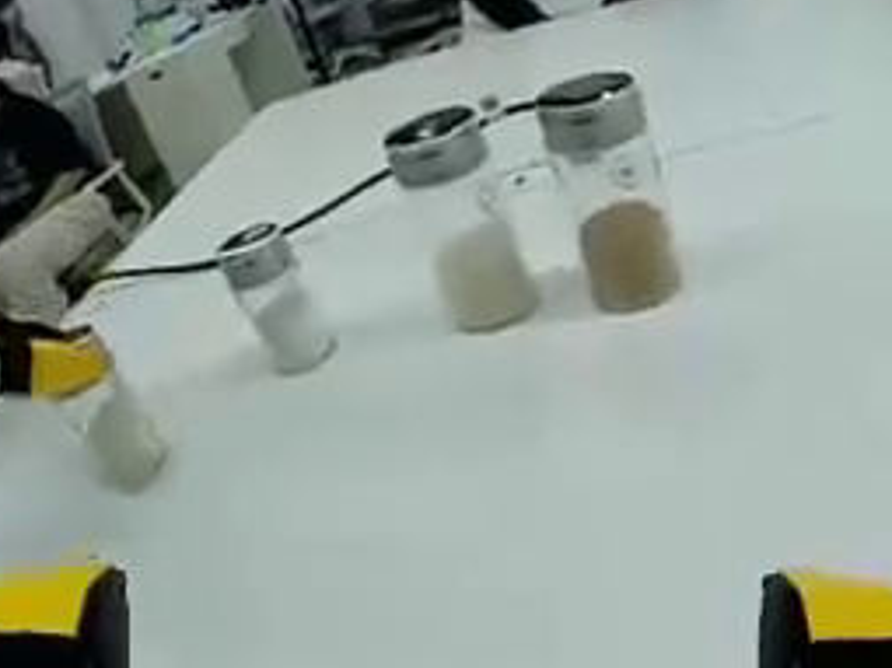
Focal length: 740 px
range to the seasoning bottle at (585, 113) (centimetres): 35.7
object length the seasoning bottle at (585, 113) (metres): 0.130
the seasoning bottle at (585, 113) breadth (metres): 0.049
